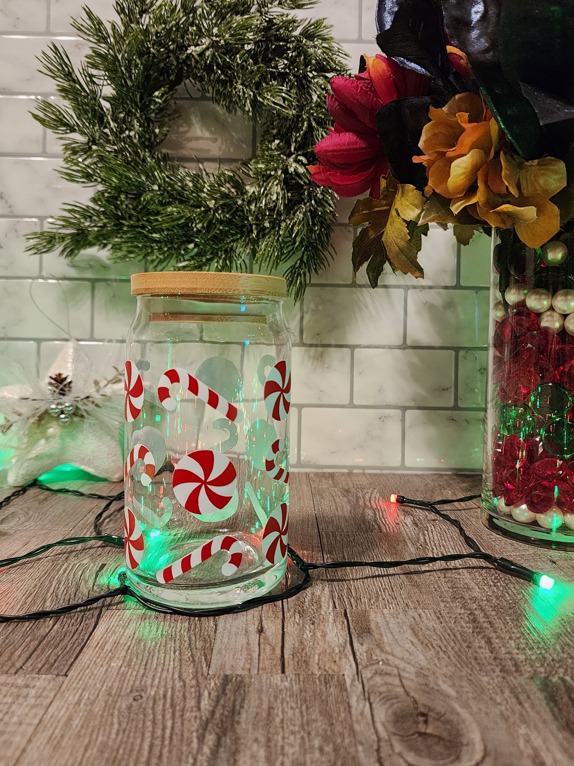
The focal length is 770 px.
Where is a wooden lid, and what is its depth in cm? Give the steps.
Position in the image: (207, 283)
Opposite edges: (132, 282), (286, 286)
Span in the image = √((286 − 132)² + (286 − 282)²) = 154 px
Physical span ≈ 6.8 cm
Distance from the camera = focal length × physical span ÷ span in the image = 770 × 6.8 ÷ 154 = 34.0 cm
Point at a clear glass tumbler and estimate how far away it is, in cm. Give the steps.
Position in the image: (207, 437)
Opposite edges: (204, 607), (209, 274)
Span in the image = √((209 − 204)² + (607 − 274)²) = 333 px
Physical span ≈ 15.5 cm
Distance from the camera = focal length × physical span ÷ span in the image = 770 × 15.5 ÷ 333 = 35.8 cm
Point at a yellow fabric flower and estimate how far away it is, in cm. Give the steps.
Position in the image: (489, 171)
Opposite edges: (429, 116), (556, 230)
Span in the image = √((556 − 429)² + (230 − 116)²) = 171 px
Physical span ≈ 8.2 cm
Distance from the camera = focal length × physical span ÷ span in the image = 770 × 8.2 ÷ 171 = 36.9 cm
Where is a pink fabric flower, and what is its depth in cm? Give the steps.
Position in the image: (359, 125)
Opposite edges: (334, 190), (389, 58)
Span in the image = √((389 − 334)² + (190 − 58)²) = 143 px
Physical span ≈ 8.0 cm
Distance from the camera = focal length × physical span ÷ span in the image = 770 × 8.0 ÷ 143 = 43.1 cm
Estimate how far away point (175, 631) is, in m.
0.331
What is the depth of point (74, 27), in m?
0.590
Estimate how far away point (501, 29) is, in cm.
35.0
